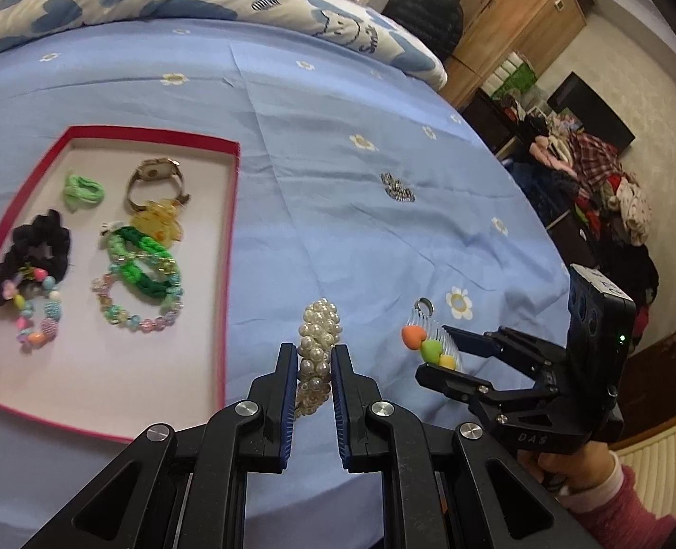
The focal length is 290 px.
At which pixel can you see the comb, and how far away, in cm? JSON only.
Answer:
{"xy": [430, 340], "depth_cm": 20.5}

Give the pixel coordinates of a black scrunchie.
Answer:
(37, 251)

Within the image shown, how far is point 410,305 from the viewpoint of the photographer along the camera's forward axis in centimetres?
29.5

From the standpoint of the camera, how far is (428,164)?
20.69 inches

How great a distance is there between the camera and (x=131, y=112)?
10.22 inches

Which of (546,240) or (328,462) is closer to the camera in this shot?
(328,462)

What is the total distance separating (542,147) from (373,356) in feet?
6.04

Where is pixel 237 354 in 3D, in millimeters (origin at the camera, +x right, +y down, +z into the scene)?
(-69, 56, 189)

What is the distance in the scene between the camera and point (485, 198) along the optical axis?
587 millimetres

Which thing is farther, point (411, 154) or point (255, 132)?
point (411, 154)

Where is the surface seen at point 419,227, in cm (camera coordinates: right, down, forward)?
(11.2, -6.4, 38.6)

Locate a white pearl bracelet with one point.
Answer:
[319, 346]

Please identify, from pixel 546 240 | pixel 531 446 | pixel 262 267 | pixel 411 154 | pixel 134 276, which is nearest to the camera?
pixel 531 446

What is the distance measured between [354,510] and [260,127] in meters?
0.42

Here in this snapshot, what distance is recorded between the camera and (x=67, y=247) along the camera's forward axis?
151 mm

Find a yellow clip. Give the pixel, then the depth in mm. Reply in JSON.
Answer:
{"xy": [160, 217], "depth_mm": 191}

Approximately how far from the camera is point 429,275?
13.23 inches

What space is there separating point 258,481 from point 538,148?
6.522ft

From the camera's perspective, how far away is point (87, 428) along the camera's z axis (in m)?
0.11

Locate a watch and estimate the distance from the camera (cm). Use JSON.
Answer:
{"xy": [154, 174], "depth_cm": 22.8}

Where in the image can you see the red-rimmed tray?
(226, 231)

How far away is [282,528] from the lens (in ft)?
0.43

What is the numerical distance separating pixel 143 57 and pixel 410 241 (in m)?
0.56
